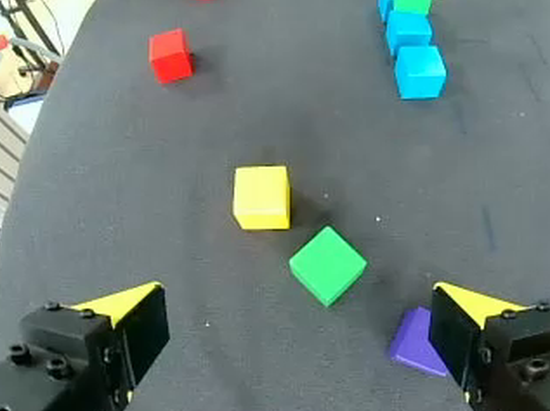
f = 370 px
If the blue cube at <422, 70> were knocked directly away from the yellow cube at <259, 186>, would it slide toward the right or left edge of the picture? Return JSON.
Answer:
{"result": "right"}
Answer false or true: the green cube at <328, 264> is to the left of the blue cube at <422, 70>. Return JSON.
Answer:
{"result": "true"}
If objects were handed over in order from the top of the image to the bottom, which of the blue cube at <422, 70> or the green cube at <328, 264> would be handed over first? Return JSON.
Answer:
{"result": "the blue cube"}
